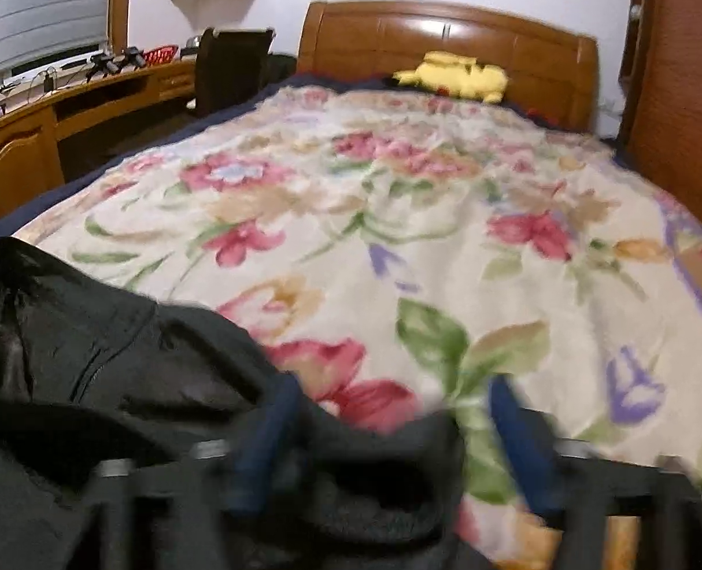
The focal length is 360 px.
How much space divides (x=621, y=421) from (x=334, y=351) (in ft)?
0.816

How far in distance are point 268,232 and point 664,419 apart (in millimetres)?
487

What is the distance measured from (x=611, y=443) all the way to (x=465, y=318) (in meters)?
0.179

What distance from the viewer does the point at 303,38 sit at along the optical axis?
5.020 ft

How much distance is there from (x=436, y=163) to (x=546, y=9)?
134.2 centimetres

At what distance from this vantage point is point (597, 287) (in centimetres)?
37.0

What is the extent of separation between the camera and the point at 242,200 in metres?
0.548

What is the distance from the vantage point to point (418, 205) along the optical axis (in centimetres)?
54.0

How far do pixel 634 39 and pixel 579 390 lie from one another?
5.900 ft

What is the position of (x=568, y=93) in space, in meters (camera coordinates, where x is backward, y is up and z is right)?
(-1.291, 0.879, 0.959)

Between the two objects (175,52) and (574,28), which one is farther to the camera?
(175,52)

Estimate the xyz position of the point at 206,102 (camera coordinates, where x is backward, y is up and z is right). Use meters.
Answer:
(-1.093, 0.622, -0.516)

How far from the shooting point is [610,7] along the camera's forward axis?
103.5cm

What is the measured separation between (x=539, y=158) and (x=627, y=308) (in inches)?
25.01

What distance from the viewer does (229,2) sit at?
5.105ft

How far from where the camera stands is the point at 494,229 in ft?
1.588

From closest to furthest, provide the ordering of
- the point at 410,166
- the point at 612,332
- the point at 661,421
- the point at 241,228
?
the point at 661,421 → the point at 612,332 → the point at 241,228 → the point at 410,166

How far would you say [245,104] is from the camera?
4.016 ft

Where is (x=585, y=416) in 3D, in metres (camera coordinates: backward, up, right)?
(-0.234, -0.106, 0.181)

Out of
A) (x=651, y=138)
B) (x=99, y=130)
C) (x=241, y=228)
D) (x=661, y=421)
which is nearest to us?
(x=661, y=421)

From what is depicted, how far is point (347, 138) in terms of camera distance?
2.803 feet

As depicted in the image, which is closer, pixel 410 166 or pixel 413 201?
pixel 413 201

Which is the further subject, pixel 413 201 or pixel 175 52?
pixel 175 52
